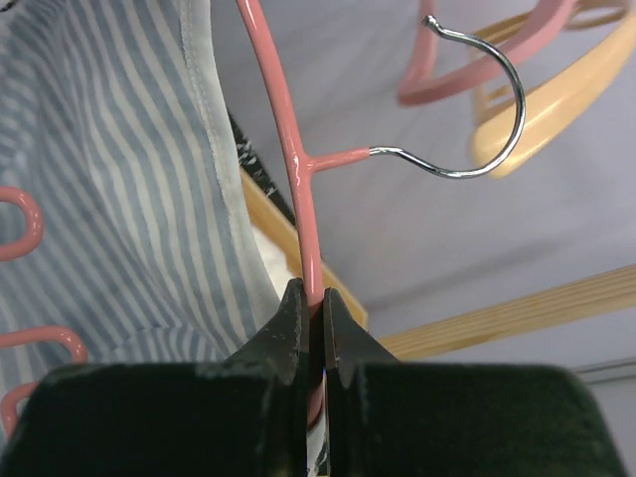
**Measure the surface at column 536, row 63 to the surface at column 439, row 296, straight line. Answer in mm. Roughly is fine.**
Around 411 millimeters, point to point.

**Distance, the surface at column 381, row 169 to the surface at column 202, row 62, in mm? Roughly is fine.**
Somewhere around 588 millimeters.

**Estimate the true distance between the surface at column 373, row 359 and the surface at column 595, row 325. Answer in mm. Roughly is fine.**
It's about 744 millimeters.

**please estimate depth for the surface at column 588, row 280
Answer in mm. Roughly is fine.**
Somewhere near 474 millimeters.

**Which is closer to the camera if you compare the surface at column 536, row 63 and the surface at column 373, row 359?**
The surface at column 373, row 359, it seems.

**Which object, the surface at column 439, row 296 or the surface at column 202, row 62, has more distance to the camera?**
The farther one is the surface at column 439, row 296.

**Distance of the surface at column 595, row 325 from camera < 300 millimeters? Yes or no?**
no

